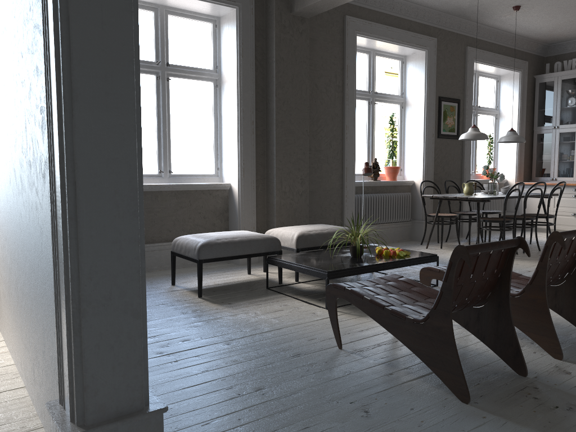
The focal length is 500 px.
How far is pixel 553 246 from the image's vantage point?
2866mm

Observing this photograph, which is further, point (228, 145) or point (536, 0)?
point (536, 0)

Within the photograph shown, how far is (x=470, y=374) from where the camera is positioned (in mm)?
2565

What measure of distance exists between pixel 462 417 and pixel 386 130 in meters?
10.8

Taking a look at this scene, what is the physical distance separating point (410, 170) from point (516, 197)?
1.62m

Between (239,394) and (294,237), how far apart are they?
2470 mm

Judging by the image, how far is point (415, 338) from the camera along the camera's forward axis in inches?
96.7

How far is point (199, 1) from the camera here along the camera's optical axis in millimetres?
5097

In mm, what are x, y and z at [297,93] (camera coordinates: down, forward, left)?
(-1383, 5632, 138)

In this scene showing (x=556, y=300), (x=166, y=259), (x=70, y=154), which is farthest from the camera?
(x=166, y=259)

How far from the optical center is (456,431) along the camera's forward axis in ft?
6.58

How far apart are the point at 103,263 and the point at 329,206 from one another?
16.3ft

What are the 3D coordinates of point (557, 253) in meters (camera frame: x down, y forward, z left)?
(0.22, 2.94, -1.46)

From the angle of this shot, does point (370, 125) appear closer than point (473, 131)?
No

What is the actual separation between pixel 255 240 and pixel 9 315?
2043mm

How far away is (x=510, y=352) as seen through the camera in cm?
259

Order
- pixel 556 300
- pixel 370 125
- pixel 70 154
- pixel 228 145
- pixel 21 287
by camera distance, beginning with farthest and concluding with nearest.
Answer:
pixel 370 125 > pixel 228 145 > pixel 556 300 > pixel 21 287 > pixel 70 154

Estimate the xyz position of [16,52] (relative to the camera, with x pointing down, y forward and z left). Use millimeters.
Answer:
(-682, 2078, 1224)

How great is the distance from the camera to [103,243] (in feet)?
4.67

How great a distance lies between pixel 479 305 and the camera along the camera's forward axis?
272 centimetres

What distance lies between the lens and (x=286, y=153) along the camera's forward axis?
220 inches

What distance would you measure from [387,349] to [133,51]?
7.11 feet
